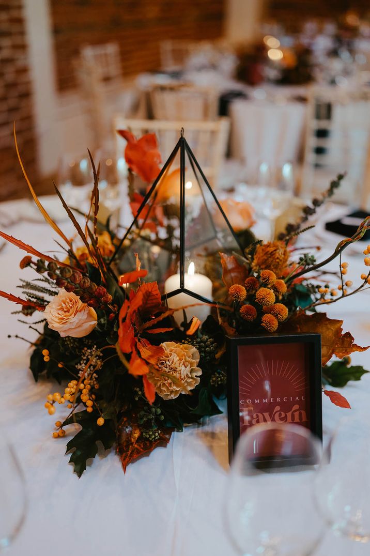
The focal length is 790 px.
The burgundy sign card width? No need to be exact.
13cm
What gripper opening do I need for the white pillar candle at pixel <187, 299>? No need to be exact.
7cm
Length of the straight line joining the burgundy sign card at pixel <273, 384> and the black metal lantern frame at pixel <182, 212>? No need to be exact.
27cm
What length does the black metal lantern frame at pixel <182, 212> have? No need to be exact.
24cm
distance from camera to the white pillar candle at pixel <187, 299>? No need to be exact.
113cm
